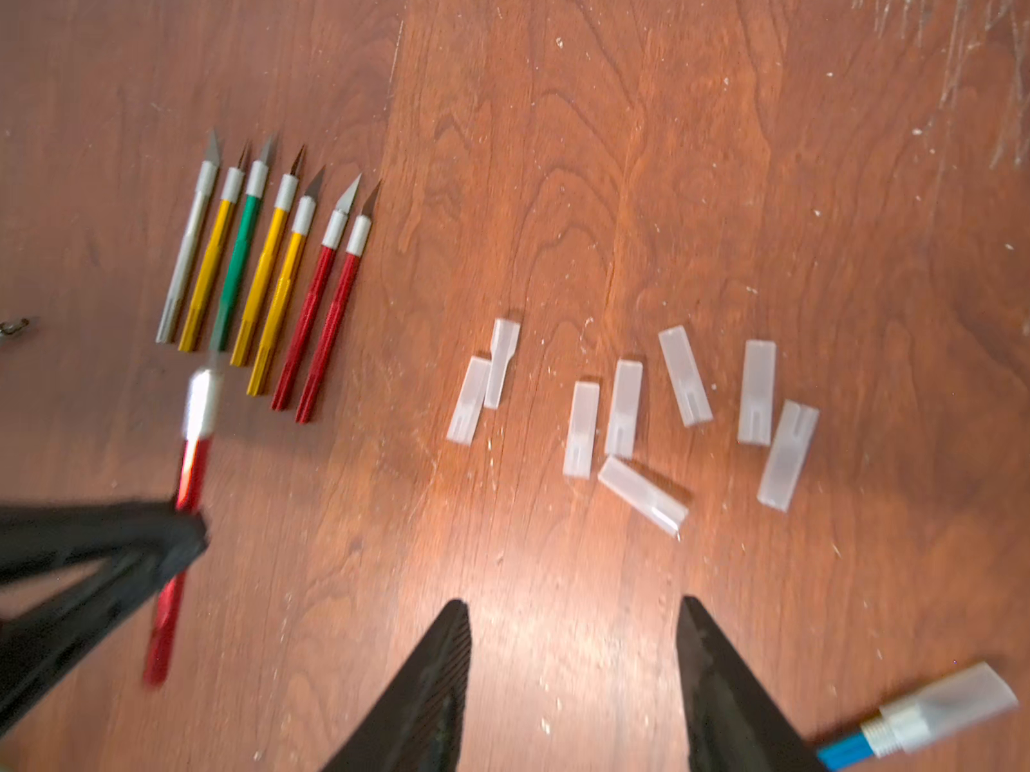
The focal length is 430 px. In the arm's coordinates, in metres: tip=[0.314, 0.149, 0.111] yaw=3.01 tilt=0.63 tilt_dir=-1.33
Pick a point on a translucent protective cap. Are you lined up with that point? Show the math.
Translucent protective cap: at (971, 695)
Spot straight below the gripper: (636, 527)
Gap right in the image ≈ 0.121 m
Gap up in the image ≈ -0.047 m
Image right, in the arm's axes = (cos(yaw), sin(yaw)) = (cos(3.01), sin(3.01)) = (-0.991, 0.131)
Image up, in the arm's axes = (-sin(yaw), cos(yaw)) = (-0.131, -0.991)
Move = gap right · image right + gap up · image up = 0.121 · (-0.991, 0.131) + (-0.047) · (-0.131, -0.991) = (-0.114, 0.062) m
Goal = tip + move = (0.314, 0.149) + (-0.114, 0.062) = (0.200, 0.211) m
Length of the move = √((-0.114)² + 0.062²) = 0.130 m
Lined up (within 0.02 m)? 0.130 ≥ 0.02, so no
